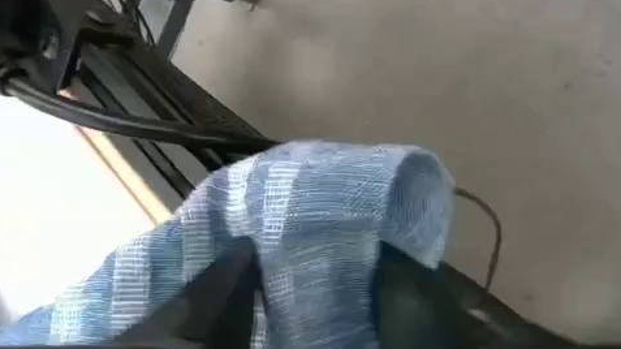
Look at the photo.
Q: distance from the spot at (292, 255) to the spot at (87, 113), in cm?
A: approx. 5.8 centimetres
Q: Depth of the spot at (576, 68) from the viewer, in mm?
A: approx. 413 millimetres
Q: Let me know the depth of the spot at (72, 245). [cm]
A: approx. 14.0 centimetres
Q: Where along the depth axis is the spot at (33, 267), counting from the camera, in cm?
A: approx. 15.3 centimetres
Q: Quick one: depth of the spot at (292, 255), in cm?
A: approx. 8.4 centimetres
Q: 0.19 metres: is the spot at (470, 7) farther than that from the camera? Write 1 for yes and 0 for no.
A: 1
